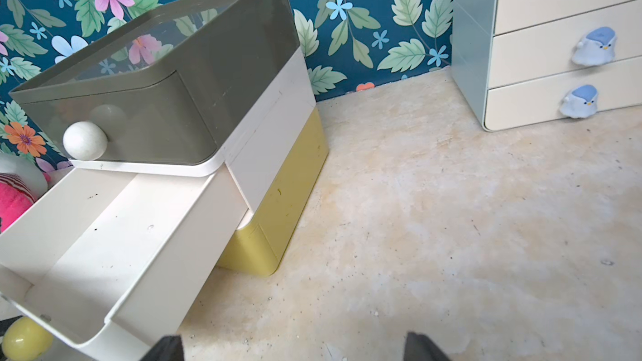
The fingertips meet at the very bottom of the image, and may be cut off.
How far does the TCP still need to travel forward to reach the level of the yellow bottom tier seen at <283, 205>?
[A] 43 cm
[B] 179 cm
[C] 21 cm
[D] 88 cm
C
